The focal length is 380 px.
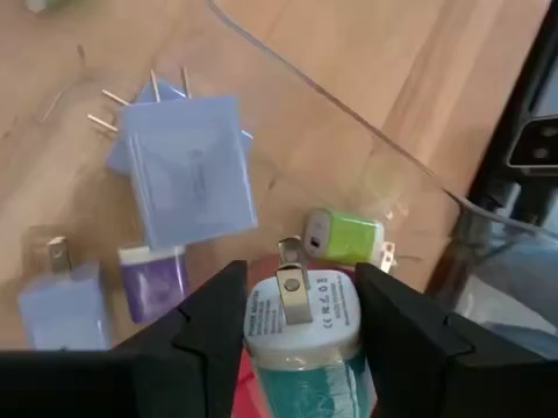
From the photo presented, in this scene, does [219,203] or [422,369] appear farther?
[219,203]

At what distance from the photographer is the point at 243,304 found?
89 millimetres

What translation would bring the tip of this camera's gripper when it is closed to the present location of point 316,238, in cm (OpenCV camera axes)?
(1.5, -0.4, 10.2)

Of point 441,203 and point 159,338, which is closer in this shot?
point 159,338

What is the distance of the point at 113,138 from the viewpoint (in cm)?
18.6

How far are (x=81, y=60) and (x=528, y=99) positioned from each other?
1.074 feet

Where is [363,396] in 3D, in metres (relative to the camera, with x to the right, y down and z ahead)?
(0.020, 0.046, 0.091)

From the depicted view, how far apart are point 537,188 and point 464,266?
74mm

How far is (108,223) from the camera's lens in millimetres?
186

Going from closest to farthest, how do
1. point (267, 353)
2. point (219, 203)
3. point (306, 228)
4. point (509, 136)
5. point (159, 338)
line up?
point (159, 338), point (267, 353), point (219, 203), point (306, 228), point (509, 136)

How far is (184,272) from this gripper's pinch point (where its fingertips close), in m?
0.071

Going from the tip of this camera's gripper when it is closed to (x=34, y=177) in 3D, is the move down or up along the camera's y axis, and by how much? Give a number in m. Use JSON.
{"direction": "up", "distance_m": 0.035}

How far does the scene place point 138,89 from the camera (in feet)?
0.627

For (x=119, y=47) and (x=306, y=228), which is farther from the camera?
(x=306, y=228)

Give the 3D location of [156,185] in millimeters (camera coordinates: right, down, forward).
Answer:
(-46, -9, 139)

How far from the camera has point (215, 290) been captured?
83 mm

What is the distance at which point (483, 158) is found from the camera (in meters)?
0.299

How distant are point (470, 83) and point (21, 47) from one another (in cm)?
29.3

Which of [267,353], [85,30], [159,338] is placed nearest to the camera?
[159,338]

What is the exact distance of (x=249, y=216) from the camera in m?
0.155

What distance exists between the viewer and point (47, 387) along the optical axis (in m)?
0.034

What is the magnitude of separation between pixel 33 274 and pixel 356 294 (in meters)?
0.156

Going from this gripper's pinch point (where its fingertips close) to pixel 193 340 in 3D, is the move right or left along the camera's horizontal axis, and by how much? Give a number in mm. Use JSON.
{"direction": "left", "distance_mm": 20}

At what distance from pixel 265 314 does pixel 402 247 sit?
194 millimetres

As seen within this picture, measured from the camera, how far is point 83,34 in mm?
180

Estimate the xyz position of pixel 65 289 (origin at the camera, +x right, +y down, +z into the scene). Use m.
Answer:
(-0.078, 0.029, 0.133)

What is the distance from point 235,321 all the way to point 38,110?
0.156m
